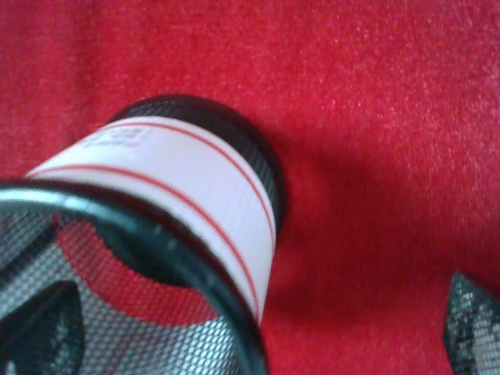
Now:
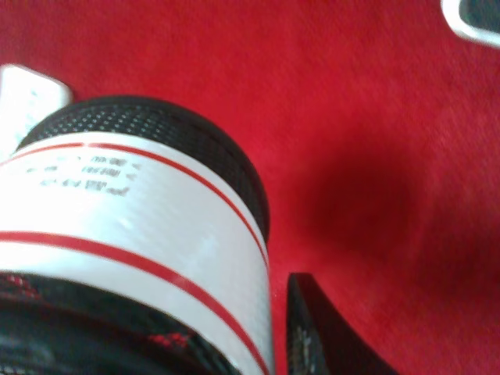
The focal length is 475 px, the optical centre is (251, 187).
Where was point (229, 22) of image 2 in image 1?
out of view
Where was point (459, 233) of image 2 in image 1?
[383, 171]
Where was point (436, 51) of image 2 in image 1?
out of view
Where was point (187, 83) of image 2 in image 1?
out of view
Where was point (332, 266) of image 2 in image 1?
hidden
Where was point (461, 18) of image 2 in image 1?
out of view
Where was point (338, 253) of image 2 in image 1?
hidden
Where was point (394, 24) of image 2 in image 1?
out of view
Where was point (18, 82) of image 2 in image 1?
out of view
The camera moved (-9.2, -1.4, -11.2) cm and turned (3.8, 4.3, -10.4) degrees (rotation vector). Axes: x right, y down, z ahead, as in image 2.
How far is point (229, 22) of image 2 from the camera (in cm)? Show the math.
Same point in image 1: out of view, so can't triangulate
Depth by eye ≈ 26.9 cm
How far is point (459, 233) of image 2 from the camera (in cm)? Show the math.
Same point in image 1: (383, 171)
Lens distortion: small
Corrected for the turn = (383, 171) rotated by (-3.8, -4.3, 10.4) degrees = (344, 223)
Disparity in x = 344 − 459 = -115 px
Pixels from centre = 344 − 251 = 93 px
Depth = (focal length × move right − pixels from centre × move ahead) / disparity = (475 × (-9.2) − 93 × (-11.2)) / (-115) = (-4370 − (-1041.6)) / (-115) = -3328.4 / (-115) = 28.9 cm
